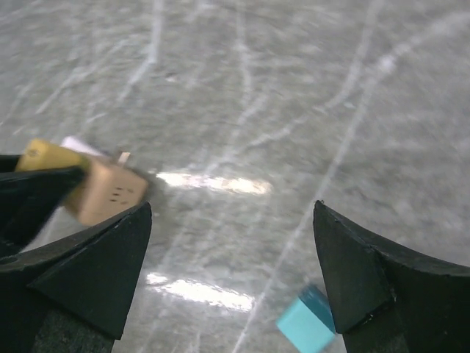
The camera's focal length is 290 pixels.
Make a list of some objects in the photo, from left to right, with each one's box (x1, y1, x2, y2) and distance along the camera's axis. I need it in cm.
1. yellow block: [15, 139, 89, 171], 23.6 cm
2. teal cube: [277, 285, 336, 353], 23.8 cm

